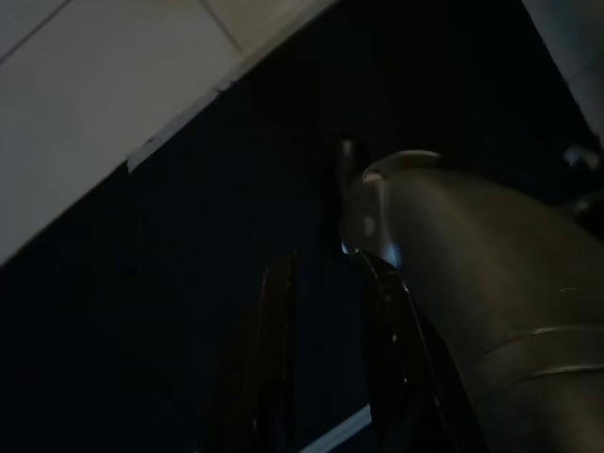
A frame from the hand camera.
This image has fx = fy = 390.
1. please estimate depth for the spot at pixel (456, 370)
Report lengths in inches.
Maybe 3 in.
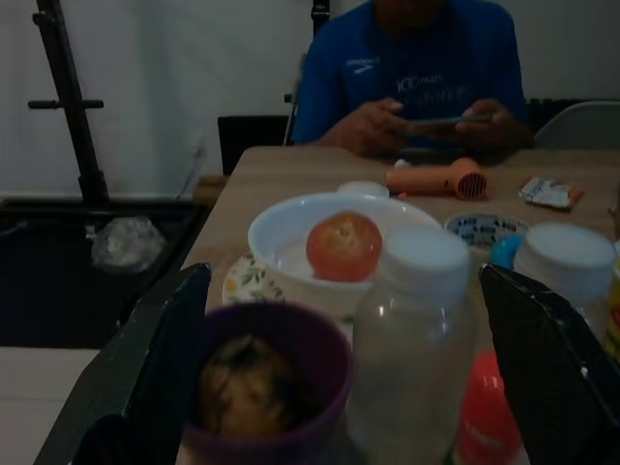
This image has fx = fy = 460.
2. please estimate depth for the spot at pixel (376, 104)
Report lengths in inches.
Maybe 27 in.
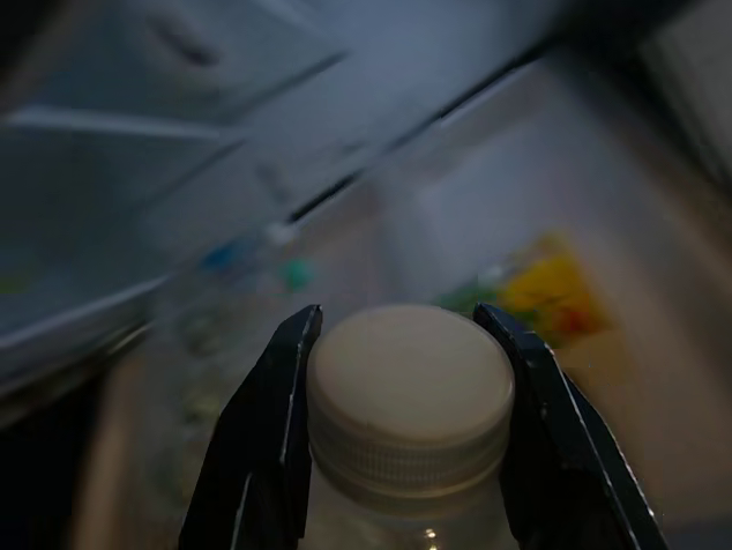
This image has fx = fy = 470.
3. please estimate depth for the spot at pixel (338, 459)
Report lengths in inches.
Maybe 3 in.
